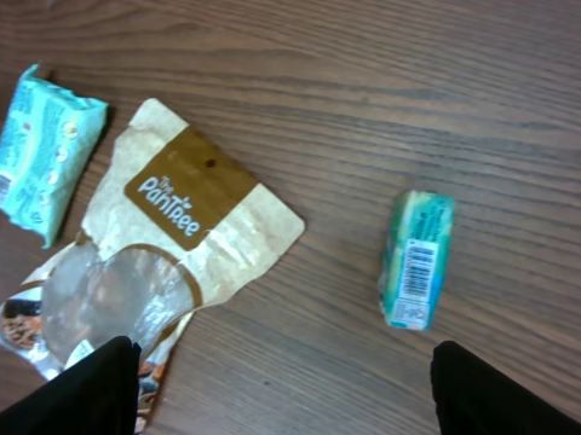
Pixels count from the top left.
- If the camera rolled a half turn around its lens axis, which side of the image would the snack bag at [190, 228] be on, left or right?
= right
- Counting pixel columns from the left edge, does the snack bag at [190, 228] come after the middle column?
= no
